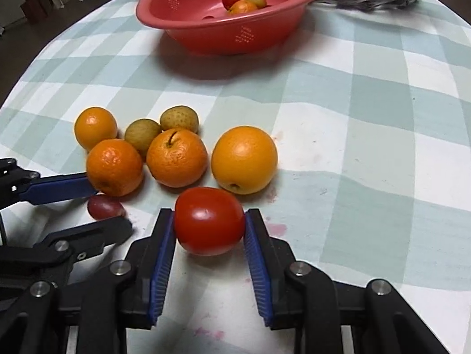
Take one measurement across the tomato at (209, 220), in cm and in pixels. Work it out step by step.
Real size ≈ 2.9 cm
Edge pixels: (209, 187), (209, 255)
Size in the image = 255 − 187 = 68 px
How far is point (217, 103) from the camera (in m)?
0.214
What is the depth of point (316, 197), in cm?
14.8
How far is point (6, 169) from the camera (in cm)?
15.6
